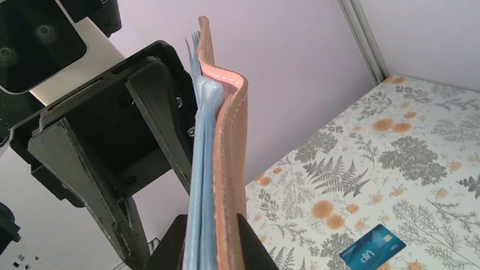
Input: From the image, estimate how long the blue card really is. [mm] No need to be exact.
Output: 85
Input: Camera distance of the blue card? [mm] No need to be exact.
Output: 476
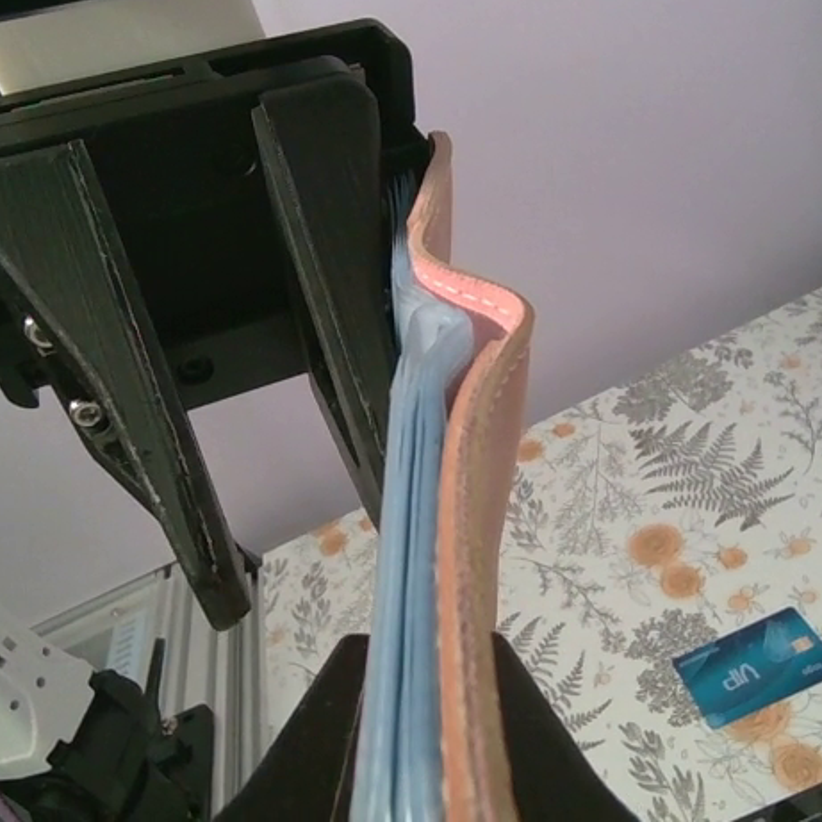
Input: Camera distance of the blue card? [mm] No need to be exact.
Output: 468
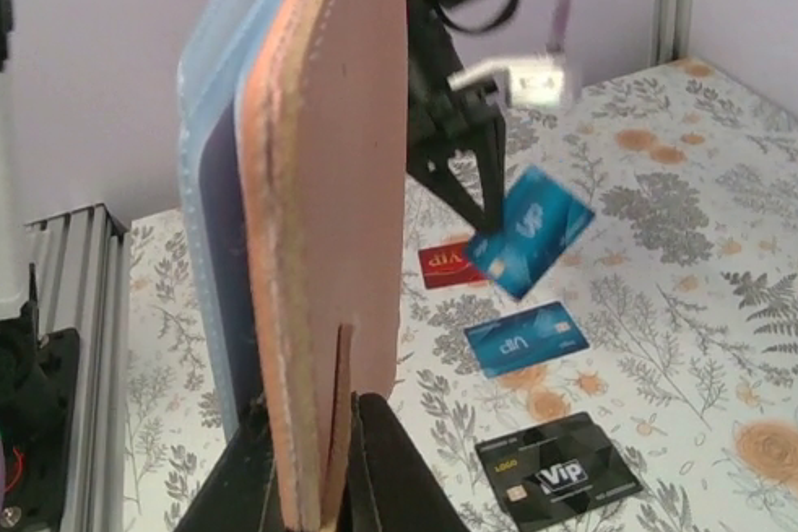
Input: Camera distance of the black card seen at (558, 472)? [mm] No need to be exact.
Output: 466
